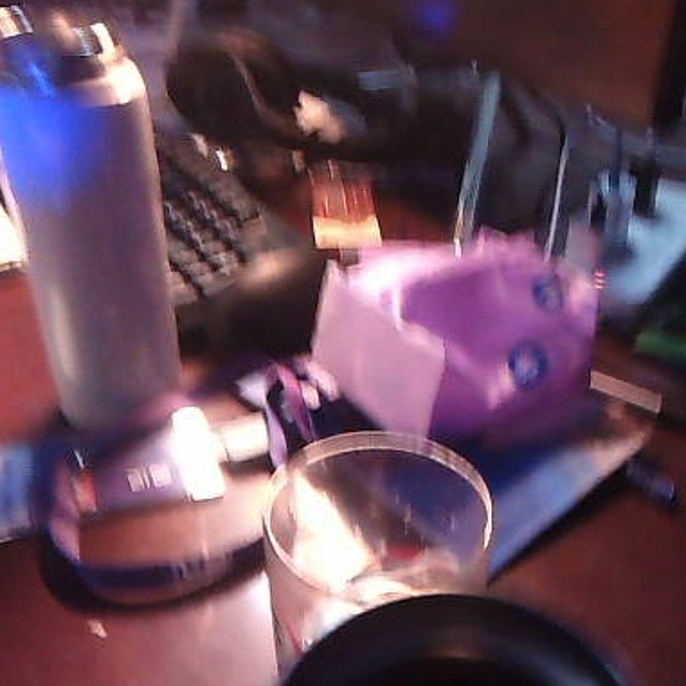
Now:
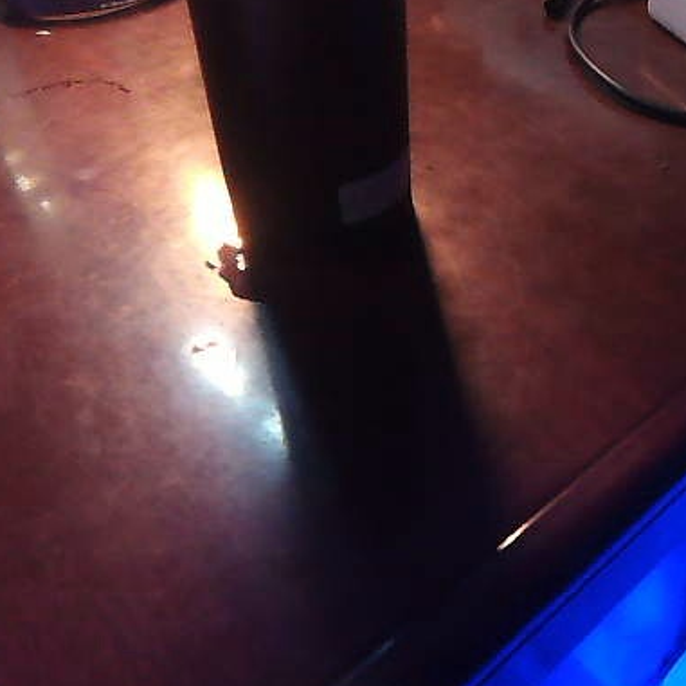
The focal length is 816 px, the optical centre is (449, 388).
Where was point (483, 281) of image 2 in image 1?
out of view
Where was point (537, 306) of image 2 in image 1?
out of view
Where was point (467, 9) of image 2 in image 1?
[610, 649]
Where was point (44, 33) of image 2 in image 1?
[97, 629]
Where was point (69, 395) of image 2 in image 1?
out of view
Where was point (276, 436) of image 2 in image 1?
out of view
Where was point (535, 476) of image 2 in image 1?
out of view
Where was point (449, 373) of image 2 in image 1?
out of view
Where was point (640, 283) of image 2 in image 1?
out of view
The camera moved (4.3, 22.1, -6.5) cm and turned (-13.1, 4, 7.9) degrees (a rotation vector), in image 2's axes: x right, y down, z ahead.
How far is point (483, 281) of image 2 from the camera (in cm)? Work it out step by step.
In image 1: out of view, so can't triangulate
Estimated depth ≈ 27.6 cm
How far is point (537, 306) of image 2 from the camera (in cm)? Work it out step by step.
In image 1: out of view, so can't triangulate
Estimated depth ≈ 26.7 cm
